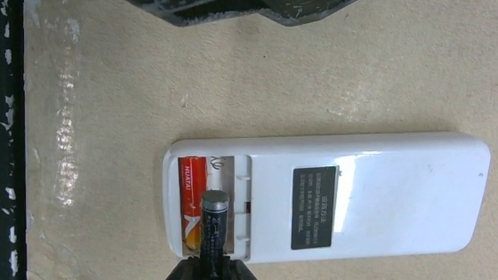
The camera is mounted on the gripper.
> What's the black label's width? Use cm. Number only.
1.7
